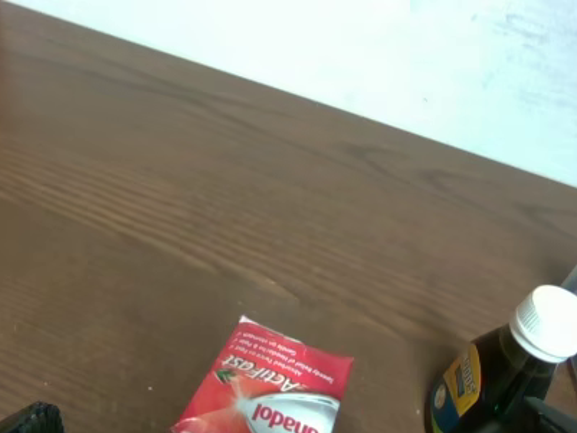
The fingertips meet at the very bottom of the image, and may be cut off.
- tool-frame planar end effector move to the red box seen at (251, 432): Left 1.1 cm, down 9.6 cm.
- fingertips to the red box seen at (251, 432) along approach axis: 8.9 cm.
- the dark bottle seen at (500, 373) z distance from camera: 22.3 cm.
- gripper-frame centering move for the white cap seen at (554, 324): Right 12.2 cm, down 4.2 cm.
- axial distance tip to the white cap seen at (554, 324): 9.9 cm.
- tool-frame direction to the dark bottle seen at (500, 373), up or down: Down.
